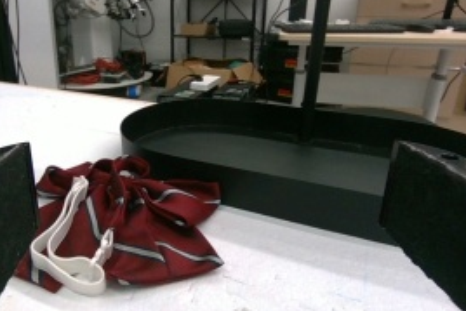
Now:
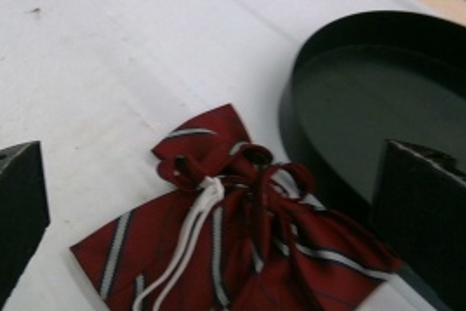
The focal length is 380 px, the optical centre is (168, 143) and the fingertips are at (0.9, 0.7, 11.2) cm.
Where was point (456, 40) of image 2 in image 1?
[224, 108]
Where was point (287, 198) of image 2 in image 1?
[135, 178]
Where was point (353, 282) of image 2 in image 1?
[195, 205]
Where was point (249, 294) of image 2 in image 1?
[124, 232]
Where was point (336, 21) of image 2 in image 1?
[143, 109]
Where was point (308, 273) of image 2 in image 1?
[161, 205]
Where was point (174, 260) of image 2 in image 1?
[57, 219]
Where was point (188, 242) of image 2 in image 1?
[69, 213]
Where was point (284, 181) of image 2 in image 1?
[129, 174]
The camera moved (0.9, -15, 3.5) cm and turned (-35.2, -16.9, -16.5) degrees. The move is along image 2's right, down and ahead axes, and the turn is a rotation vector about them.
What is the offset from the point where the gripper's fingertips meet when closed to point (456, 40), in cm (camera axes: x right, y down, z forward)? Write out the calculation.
Match in image 1: (224, 108)
Lens distortion: small
Without the rotation = (224, 108) rotated by (35.2, 16.9, 16.5) degrees = (444, -152)
Shift in y = -152 - 40 = -192 px
Pixels from centre = -152 - 143 = -295 px
Depth = (focal length * move down - pixels from centre * move ahead) / shift = (380 * (-15) - (-295) * 3.5) / (-192) = (-5700 - (-1032.5)) / (-192) = -4667.5 / (-192) = 24.3 cm
Right of the camera ~ 18.7 cm
Down from the camera ~ -6.7 cm
From the fingertips = (right, down, depth) - fingertips = (18.7, -6.7, 24.3) - (0.9, 0.7, 11.2) = (17.8, -7.4, 13.1) cm
Between the fingers? no
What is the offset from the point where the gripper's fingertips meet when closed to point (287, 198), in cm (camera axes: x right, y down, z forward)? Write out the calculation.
Match in image 1: (135, 178)
Lens distortion: small
Without the rotation = (135, 178) rotated by (35.2, 16.9, 16.5) degrees = (283, -71)
Shift in y = -71 - 198 = -269 px
Pixels from centre = -71 - 143 = -214 px
Depth = (focal length * move down - pixels from centre * move ahead) / shift = (380 * (-15) - (-214) * 3.5) / (-269) = (-5700 - (-749)) / (-269) = -4951 / (-269) = 18.4 cm
Right of the camera = (x - centre x) * depth / focal length = (287 - 168) * 18.4 / 380 = 5.8 cm
Down from the camera = (y - centre y) * depth / focal length = (198 - 143) * 18.4 / 380 = 2.7 cm
From the fingertips = (right, down, depth) - fingertips = (5.8, 2.7, 18.4) - (0.9, 0.7, 11.2) = (4.9, 2.0, 7.2) cm
Between the fingers? no
